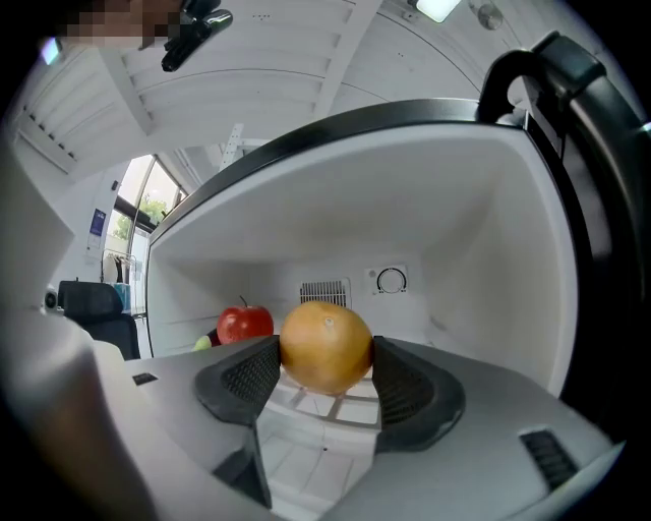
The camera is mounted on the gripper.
What's the depth of the spot at column 354, row 172 in this frame? A rough figure will do.
=> 7 centimeters
i need the depth for the orange @ column 326, row 346
A rough figure will do.
=> 8 centimeters
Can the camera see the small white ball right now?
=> No
